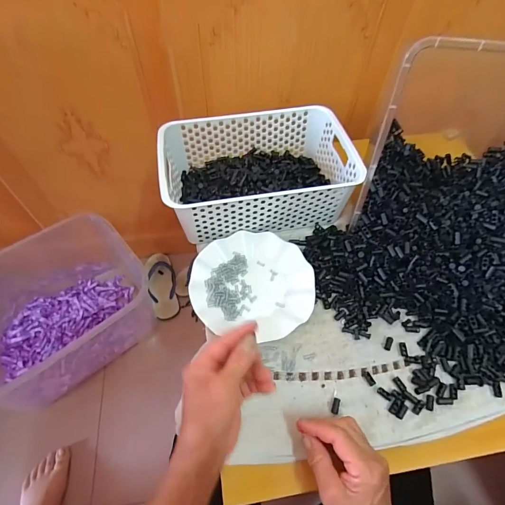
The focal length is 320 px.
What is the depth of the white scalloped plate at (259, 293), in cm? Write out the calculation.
Opposite edges: (188, 286), (315, 286)
True size ≈ 19.6 cm
Size in the image = 315 − 188 = 127 px
Distance from the camera = focal length × true size / size in the image = 320 × 19.6 / 127 = 49.4 cm
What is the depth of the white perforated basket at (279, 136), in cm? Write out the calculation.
Opposite edges: (159, 191), (366, 169)
True size ≈ 36.2 cm
Size in the image = √((366 − 159)² + (191 − 169)²) = 208 px
Distance from the camera = focal length × true size / size in the image = 320 × 36.2 / 208 = 55.7 cm
